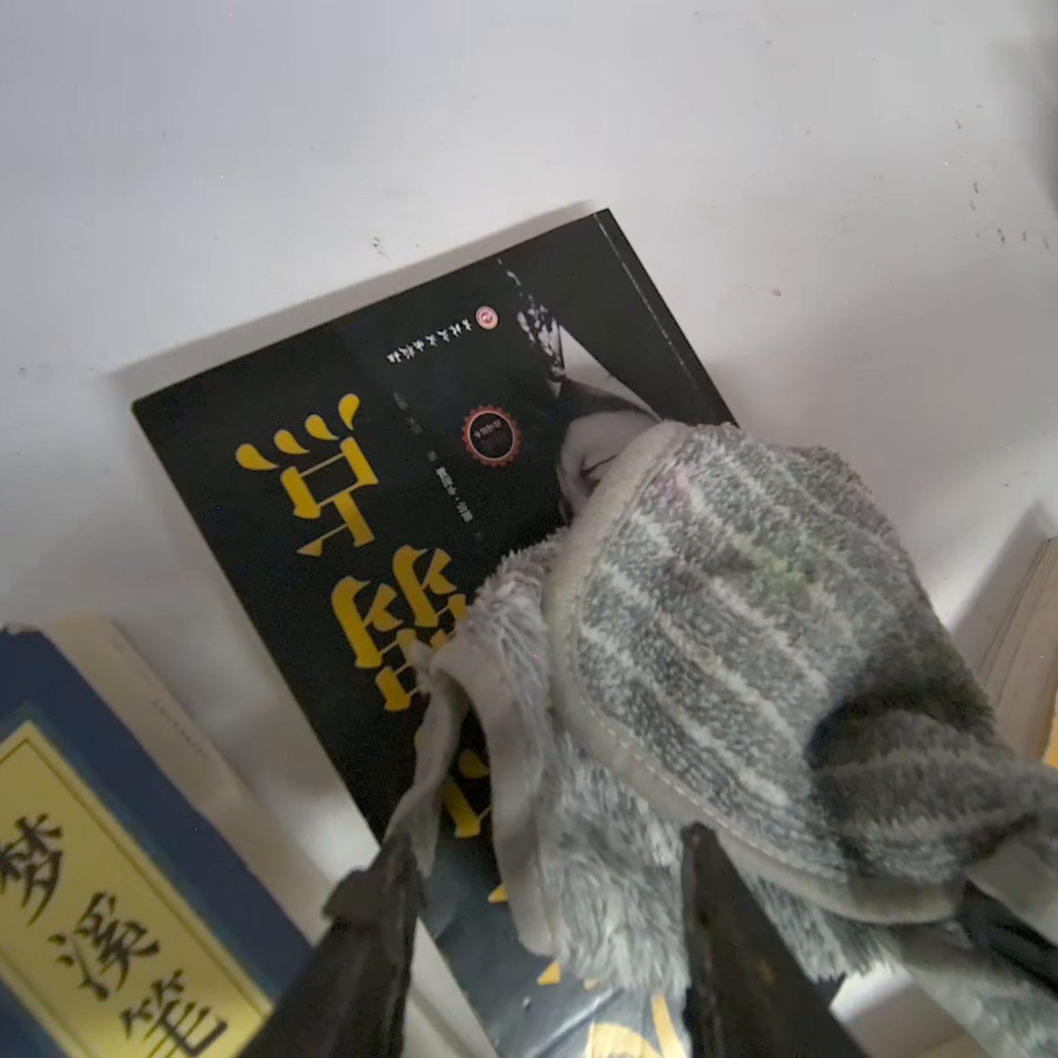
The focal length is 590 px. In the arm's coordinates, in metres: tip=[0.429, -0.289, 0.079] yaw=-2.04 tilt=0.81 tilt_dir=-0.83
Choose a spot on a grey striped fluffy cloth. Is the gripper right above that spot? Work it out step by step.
Grey striped fluffy cloth: pixel (707, 663)
Where the gripper would land: (501, 826)
Offset right in the picture ~ 0.042 m
Offset up in the picture ~ 0.030 m
Picture right, in the arm's axes = (cos(yaw), sin(yaw)) = (cos(-2.04), sin(-2.04)) = (-0.452, -0.892)
Picture up, in the arm's axes = (-sin(yaw), cos(yaw)) = (0.892, -0.452)
Move = offset right * picture right + offset up * picture up = 0.042 * (-0.452, -0.892) + 0.030 * (0.892, -0.452) = (0.008, -0.051) m
Goal = tip + move = (0.429, -0.289) + (0.008, -0.051) = (0.437, -0.340) m
Distance to move = sqrt(0.008**2 + (-0.051)**2) = 0.052 m
Lined up (within 0.02 m)? 0.052 >= 0.02, so no
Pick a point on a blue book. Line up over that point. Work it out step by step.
Blue book: pixel (2, 894)
Where the gripper would land: (501, 826)
Offset right in the picture ~ -0.086 m
Offset up in the picture ~ -0.008 m
Picture right, in the arm's axes = (cos(yaw), sin(yaw)) = (cos(-2.04), sin(-2.04)) = (-0.452, -0.892)
Picture up, in the arm's axes = (-sin(yaw), cos(yaw)) = (0.892, -0.452)
Move = offset right * picture right + offset up * picture up = -0.086 * (-0.452, -0.892) + (-0.008) * (0.892, -0.452) = (0.032, 0.080) m
Goal = tip + move = (0.429, -0.289) + (0.032, 0.080) = (0.461, -0.209) m
Distance to move = sqrt(0.032**2 + 0.080**2) = 0.086 m
Lined up to begin with (within 0.02 m)? 0.086 >= 0.02, so no
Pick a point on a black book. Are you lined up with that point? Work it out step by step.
Black book: pixel (396, 446)
Where the gripper would land: (501, 826)
Offset right in the picture ~ -0.023 m
Offset up in the picture ~ 0.080 m
Picture right, in the arm's axes = (cos(yaw), sin(yaw)) = (cos(-2.04), sin(-2.04)) = (-0.452, -0.892)
Picture up, in the arm's axes = (-sin(yaw), cos(yaw)) = (0.892, -0.452)
Move = offset right * picture right + offset up * picture up = -0.023 * (-0.452, -0.892) + 0.080 * (0.892, -0.452) = (0.082, -0.016) m
Goal = tip + move = (0.429, -0.289) + (0.082, -0.016) = (0.511, -0.305) m
Distance to move = sqrt(0.082**2 + (-0.016)**2) = 0.084 m
Lined up (within 0.02 m)? 0.084 >= 0.02, so no
